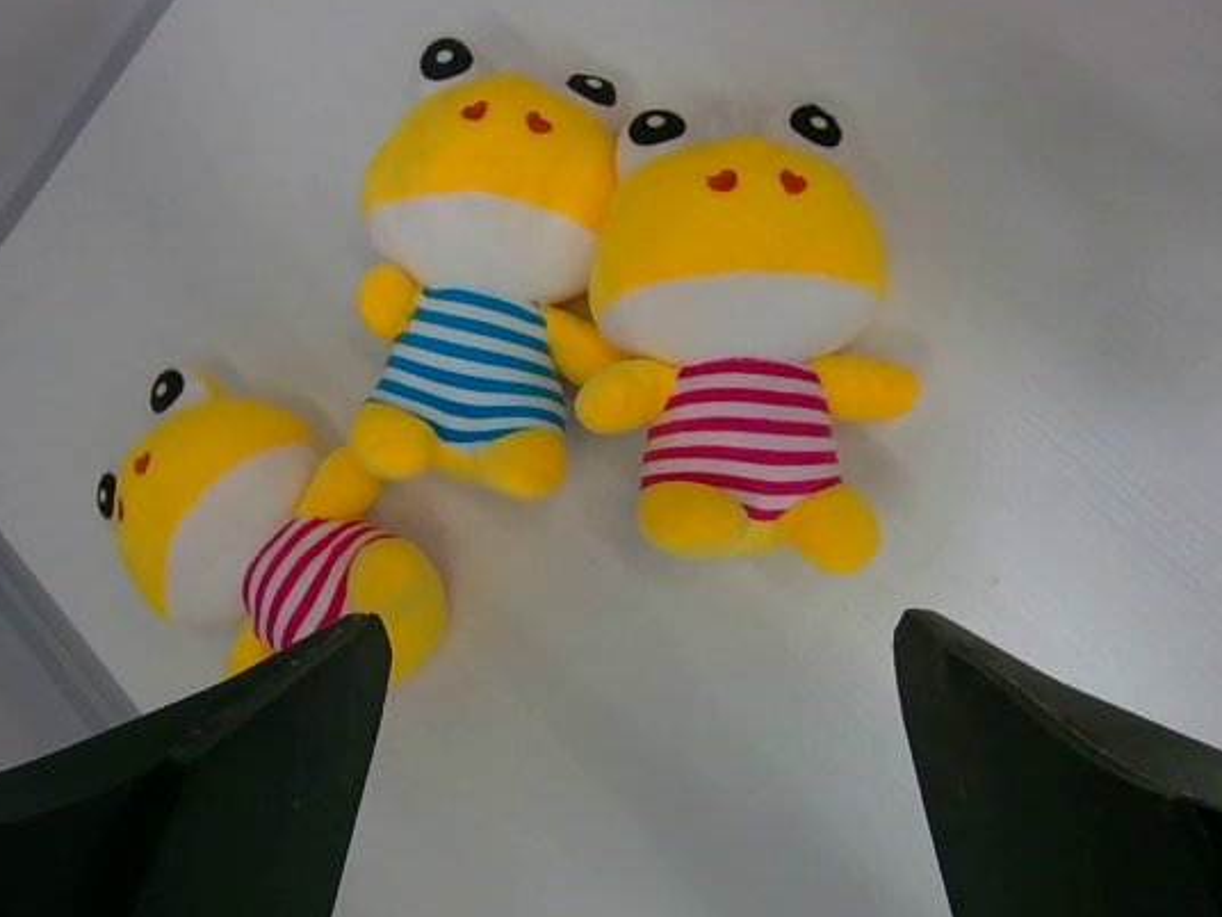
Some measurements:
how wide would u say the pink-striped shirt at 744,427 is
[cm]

7.7 cm

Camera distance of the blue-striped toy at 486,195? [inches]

14.3 in

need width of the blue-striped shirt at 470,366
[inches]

3.0 in

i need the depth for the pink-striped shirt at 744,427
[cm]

35.2 cm

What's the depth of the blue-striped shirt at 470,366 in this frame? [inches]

15.2 in

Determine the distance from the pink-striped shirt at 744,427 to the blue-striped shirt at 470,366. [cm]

12.3 cm

